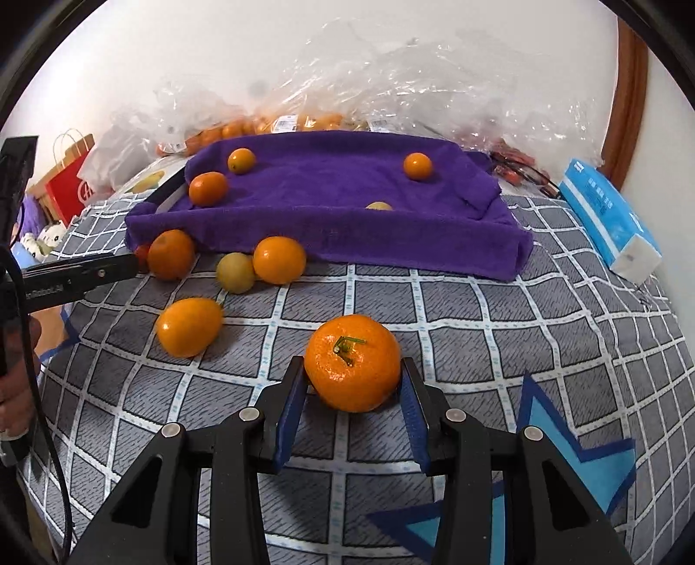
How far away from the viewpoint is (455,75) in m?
0.237

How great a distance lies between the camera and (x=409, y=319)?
6.02 inches

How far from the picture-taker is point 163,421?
0.102 metres

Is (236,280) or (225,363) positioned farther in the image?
(236,280)

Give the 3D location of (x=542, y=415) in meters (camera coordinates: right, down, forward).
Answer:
(0.102, 0.064, 0.107)

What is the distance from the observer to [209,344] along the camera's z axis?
0.136 meters

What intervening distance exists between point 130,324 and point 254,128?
424 millimetres

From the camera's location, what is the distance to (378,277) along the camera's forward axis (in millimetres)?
176

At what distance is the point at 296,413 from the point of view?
8.9 cm

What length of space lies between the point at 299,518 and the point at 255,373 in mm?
76

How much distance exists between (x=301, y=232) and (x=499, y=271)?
14.0cm

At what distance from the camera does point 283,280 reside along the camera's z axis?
0.162 meters

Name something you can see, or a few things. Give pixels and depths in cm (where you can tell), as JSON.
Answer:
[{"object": "blue tissue pack", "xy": [608, 217]}, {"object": "bedspread", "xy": [478, 330], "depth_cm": 14.7}, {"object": "stemmed mandarin", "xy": [351, 362], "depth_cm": 10.1}, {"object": "purple towel-lined tray", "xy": [348, 235], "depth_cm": 17.1}]

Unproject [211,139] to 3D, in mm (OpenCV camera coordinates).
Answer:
(-261, -290, 383)

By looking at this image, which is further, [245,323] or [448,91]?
[448,91]

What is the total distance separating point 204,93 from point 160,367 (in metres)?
0.457

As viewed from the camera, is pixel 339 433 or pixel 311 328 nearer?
pixel 339 433

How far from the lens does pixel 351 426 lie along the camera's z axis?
10.9cm
